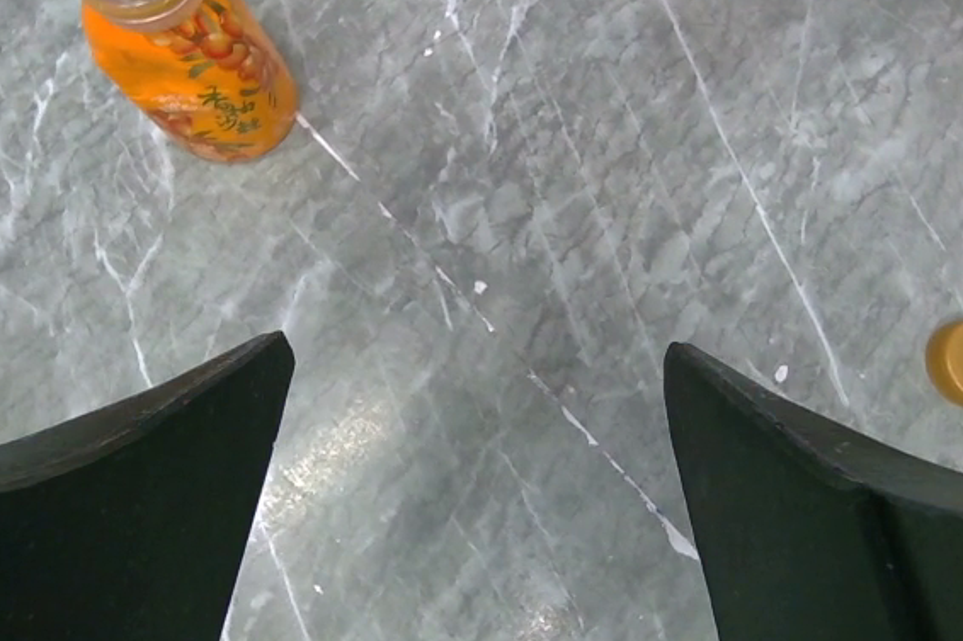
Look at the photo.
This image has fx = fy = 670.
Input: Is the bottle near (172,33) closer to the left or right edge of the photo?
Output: left
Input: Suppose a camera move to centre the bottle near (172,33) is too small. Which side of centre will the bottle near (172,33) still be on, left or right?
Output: left
